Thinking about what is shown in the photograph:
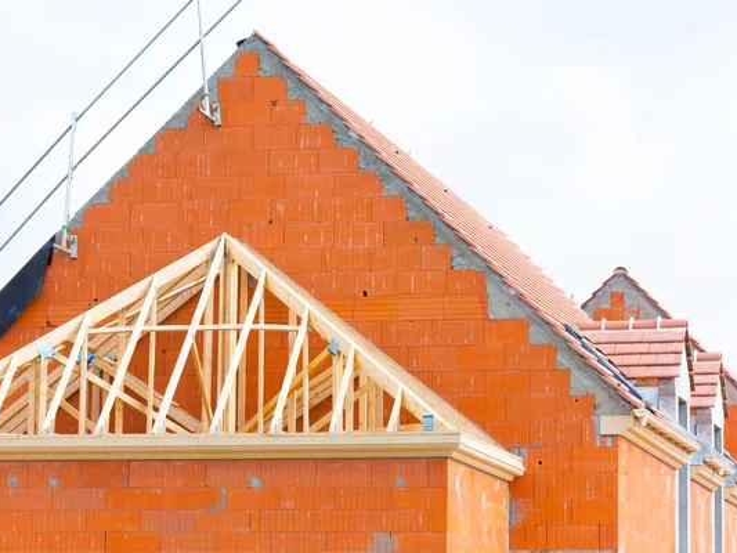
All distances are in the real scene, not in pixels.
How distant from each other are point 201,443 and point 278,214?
5.73 m

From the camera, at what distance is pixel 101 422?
24.1 meters

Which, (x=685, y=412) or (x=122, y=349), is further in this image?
(x=685, y=412)

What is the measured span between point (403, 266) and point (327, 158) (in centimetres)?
194

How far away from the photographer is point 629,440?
2703 centimetres

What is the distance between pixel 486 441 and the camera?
84.5 feet

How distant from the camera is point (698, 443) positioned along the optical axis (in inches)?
1228

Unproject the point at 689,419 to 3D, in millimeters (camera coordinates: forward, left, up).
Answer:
(31570, -5048, -2252)

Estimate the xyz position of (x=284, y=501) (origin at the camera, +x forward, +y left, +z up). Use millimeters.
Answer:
(23715, 998, -2659)

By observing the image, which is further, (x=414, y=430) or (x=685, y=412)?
(x=685, y=412)

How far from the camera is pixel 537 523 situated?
26.5 meters

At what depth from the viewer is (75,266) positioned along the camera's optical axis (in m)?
28.8

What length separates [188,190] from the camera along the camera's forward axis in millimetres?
28770

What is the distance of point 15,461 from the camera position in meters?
24.4

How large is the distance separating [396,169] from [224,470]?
6155mm

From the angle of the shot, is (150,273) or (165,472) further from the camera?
(150,273)

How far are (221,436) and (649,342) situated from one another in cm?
931

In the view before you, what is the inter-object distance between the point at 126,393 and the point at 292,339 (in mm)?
2704

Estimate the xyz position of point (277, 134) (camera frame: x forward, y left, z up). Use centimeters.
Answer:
(2867, 131, 203)

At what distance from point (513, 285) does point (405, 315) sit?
157 cm

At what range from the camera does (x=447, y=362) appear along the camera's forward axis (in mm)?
27427
